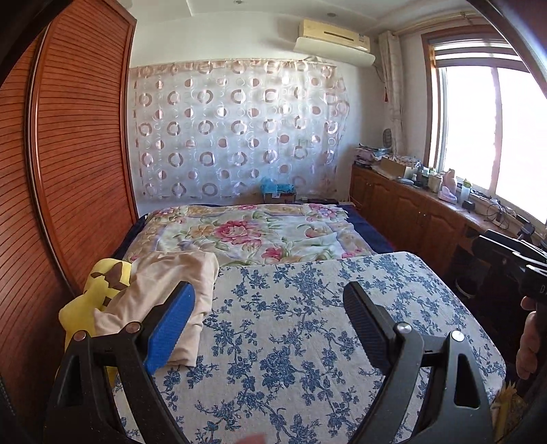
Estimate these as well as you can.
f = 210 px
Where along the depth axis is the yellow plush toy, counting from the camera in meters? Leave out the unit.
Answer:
0.37
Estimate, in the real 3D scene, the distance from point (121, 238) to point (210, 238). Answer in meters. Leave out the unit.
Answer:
0.52
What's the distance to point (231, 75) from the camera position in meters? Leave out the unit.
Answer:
1.60
